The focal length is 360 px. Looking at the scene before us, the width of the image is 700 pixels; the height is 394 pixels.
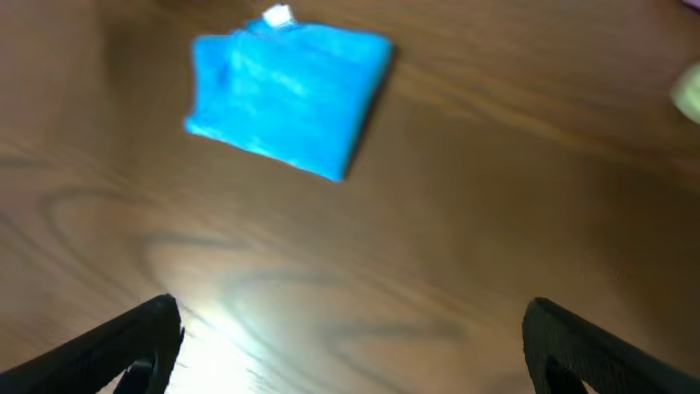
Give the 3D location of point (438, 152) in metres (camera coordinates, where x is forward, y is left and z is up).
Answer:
(0.320, -0.082, 0.039)

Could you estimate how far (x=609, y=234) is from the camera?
0.292 metres

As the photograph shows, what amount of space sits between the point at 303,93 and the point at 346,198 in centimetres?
9.8

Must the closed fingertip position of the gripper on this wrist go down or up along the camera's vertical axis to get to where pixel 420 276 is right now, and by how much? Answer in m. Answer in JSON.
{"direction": "down", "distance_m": 0.033}

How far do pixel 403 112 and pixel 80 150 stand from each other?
32.1cm

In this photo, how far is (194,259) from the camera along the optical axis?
1.041ft

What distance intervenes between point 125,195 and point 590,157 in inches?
16.81

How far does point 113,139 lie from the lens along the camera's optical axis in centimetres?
35.1

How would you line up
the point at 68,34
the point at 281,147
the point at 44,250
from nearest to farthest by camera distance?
the point at 281,147, the point at 44,250, the point at 68,34

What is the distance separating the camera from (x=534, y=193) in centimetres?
30.5

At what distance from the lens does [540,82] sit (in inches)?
12.87

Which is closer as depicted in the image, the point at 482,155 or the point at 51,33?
the point at 482,155

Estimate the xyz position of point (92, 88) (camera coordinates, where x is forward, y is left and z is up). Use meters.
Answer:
(0.366, 0.265, 0.112)

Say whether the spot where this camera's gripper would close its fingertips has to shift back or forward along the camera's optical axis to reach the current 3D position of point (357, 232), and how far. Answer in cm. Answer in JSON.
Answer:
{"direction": "forward", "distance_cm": 21.6}

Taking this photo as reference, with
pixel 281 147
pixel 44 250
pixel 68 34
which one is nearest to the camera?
pixel 281 147

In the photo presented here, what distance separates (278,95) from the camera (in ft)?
1.005

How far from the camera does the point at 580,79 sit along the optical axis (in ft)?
1.064

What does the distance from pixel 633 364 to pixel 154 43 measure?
44.3 cm

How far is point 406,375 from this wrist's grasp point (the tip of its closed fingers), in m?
0.222

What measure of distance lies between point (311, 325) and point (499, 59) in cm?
29.8

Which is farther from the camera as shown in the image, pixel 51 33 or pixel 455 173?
pixel 51 33

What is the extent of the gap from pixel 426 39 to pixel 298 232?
223 mm

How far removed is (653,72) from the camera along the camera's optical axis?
320 mm

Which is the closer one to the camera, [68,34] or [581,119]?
[581,119]

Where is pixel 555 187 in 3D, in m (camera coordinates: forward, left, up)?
(0.305, -0.180, 0.007)

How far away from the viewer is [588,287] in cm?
28.5

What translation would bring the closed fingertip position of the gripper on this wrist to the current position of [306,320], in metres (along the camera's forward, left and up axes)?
(0.203, 0.033, -0.070)
